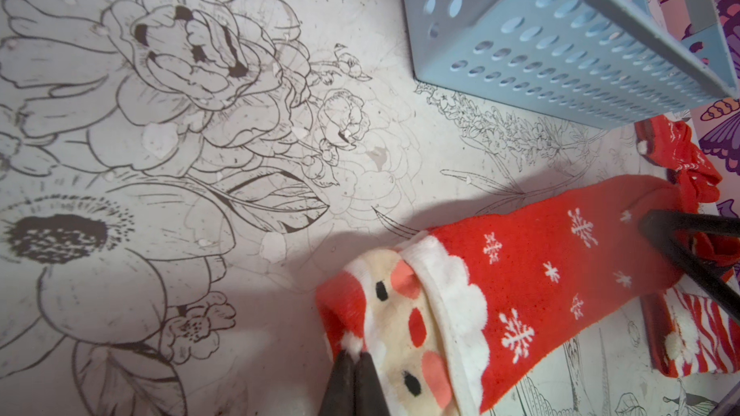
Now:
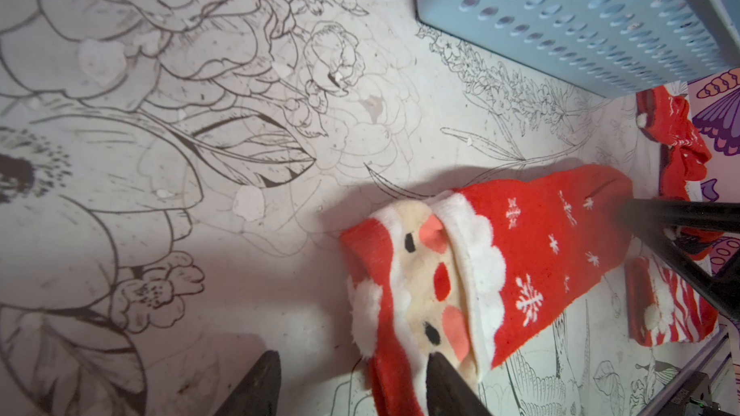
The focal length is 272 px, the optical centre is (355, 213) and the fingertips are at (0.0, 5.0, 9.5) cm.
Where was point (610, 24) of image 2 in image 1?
[589, 72]
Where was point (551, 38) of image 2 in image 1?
[537, 85]
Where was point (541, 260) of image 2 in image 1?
[532, 291]
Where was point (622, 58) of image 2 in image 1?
[608, 97]
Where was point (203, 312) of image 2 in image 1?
[234, 345]
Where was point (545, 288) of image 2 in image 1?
[538, 321]
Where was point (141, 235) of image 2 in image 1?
[186, 278]
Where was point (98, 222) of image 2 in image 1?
[153, 269]
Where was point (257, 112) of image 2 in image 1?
[280, 169]
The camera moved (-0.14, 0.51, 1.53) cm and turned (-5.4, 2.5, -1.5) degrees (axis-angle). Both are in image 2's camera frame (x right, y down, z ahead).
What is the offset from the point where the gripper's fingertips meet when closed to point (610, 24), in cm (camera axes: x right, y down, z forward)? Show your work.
Match in image 1: (589, 72)
Lens distortion: small
Without the rotation = (589, 72) rotated by (5.4, -2.5, 1.5) degrees = (585, 50)
Disparity in y = 50 - 24 = 26 px
Pixels from centre = 50 - 213 = -163 px
Depth = (focal length · move down - pixels from centre · move ahead) / disparity = (272 · 0.51 - (-163) · 1.53) / 26 = (138.72 - (-249.39)) / 26 = 388.11 / 26 = 14.9 cm
Right of the camera ≈ 14.1 cm
Down from the camera ≈ -9.8 cm
Offset = (right, down, depth) - fingertips = (14.1, -9.8, 14.9) - (0.0, 5.0, 9.5) = (14.1, -14.8, 5.4) cm
Between the fingers? no
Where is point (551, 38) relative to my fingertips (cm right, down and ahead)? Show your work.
Match in image 1: (537, 85)
Lens distortion: small
Without the rotation = (537, 85) rotated by (5.4, -2.5, 1.5) degrees = (532, 61)
Disparity in y = 61 - 38 = 23 px
Pixels from centre = 61 - 213 = -152 px
Depth = (focal length · move down - pixels from centre · move ahead) / disparity = (272 · 0.51 - (-152) · 1.53) / 23 = (138.72 - (-232.56)) / 23 = 371.28 / 23 = 16.1 cm
Right of the camera ≈ 11.7 cm
Down from the camera ≈ -9.7 cm
Offset = (right, down, depth) - fingertips = (11.7, -9.7, 16.1) - (0.0, 5.0, 9.5) = (11.7, -14.7, 6.6) cm
Between the fingers? no
